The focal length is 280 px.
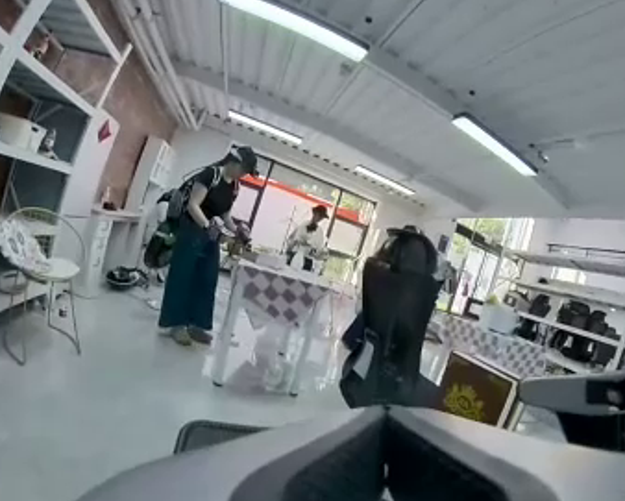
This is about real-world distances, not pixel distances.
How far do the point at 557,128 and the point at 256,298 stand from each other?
307.4 centimetres

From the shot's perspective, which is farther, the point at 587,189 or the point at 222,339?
the point at 587,189

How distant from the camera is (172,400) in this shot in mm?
1401

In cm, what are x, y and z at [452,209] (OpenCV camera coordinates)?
(240.5, -75.6, 444.5)

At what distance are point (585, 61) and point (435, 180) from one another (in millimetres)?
3068

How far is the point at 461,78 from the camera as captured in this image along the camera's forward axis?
6.833ft

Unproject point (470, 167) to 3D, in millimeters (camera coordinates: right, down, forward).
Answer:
(2231, -1266, 3541)

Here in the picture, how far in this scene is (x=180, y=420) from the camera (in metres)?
1.257

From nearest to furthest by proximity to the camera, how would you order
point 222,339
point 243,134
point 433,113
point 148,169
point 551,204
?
point 222,339 → point 433,113 → point 551,204 → point 148,169 → point 243,134

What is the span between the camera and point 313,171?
16.228 ft

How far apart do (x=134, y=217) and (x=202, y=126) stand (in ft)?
7.824

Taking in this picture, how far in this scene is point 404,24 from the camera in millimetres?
1824

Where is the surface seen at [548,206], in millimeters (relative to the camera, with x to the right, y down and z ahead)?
(3561, -772, 3298)

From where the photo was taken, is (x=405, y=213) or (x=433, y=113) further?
(x=405, y=213)

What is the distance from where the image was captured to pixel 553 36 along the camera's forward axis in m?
1.187

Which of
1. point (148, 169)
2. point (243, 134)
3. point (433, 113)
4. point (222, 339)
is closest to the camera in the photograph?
point (222, 339)

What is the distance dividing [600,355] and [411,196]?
148.65 inches

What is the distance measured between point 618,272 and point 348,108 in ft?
13.115

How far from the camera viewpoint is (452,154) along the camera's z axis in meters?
3.453

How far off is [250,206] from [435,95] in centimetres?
371.5

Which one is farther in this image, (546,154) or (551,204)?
(551,204)

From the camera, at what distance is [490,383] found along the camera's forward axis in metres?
0.386

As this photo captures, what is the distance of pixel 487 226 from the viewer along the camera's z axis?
4.154 meters
